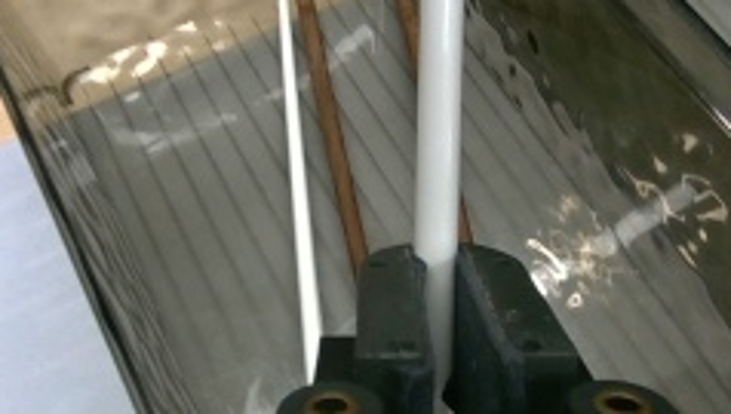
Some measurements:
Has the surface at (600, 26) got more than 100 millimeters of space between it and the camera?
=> yes
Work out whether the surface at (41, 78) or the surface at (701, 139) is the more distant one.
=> the surface at (41, 78)
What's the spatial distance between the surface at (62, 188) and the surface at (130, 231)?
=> 70 millimeters
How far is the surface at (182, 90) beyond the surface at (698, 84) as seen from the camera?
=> 79 millimeters
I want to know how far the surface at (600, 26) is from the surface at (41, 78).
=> 193 millimeters
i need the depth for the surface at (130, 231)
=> 230 millimeters
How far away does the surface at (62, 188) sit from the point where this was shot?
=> 162 millimeters
